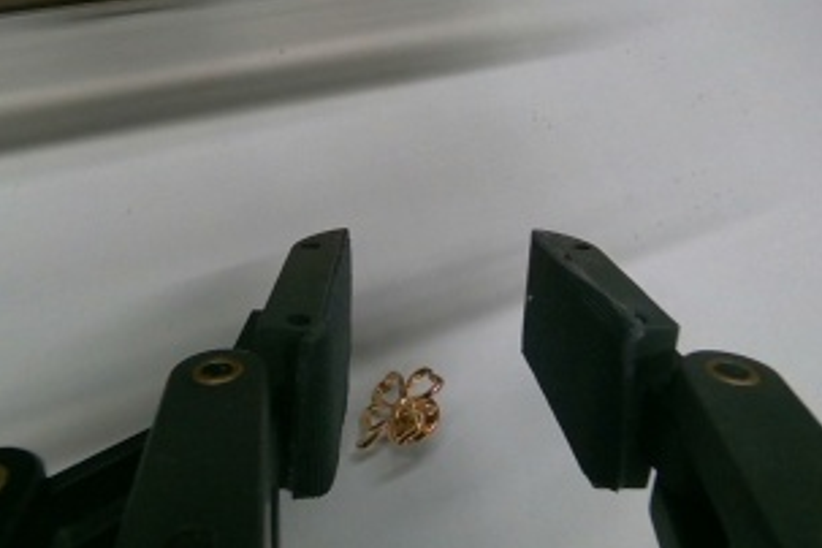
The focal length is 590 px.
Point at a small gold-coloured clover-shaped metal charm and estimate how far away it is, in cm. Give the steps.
Position in the image: (402, 411)
Opposite edges: (364, 411), (437, 404)
Span in the image = sqrt((437 - 364)^2 + (411 - 404)^2) = 73 px
Physical span: about 1.5 cm
Depth = focal length * physical span / span in the image = 590 * 1.5 / 73 = 12.1 cm
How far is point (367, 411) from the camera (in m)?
0.123
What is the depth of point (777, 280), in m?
0.169
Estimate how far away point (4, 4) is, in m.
0.141
